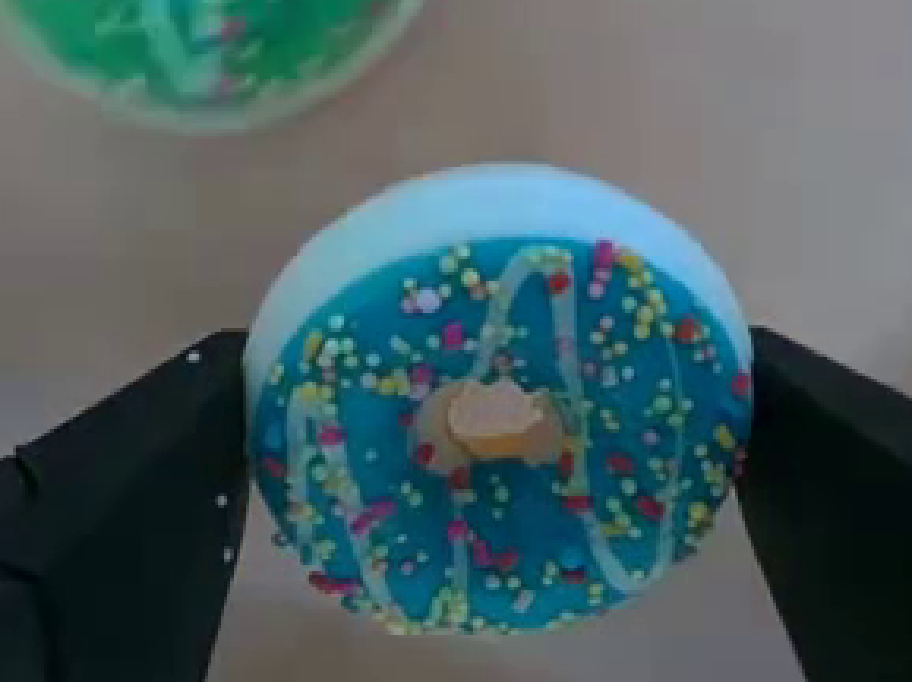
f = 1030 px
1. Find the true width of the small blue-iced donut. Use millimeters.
44
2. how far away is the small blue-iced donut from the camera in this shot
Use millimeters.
87
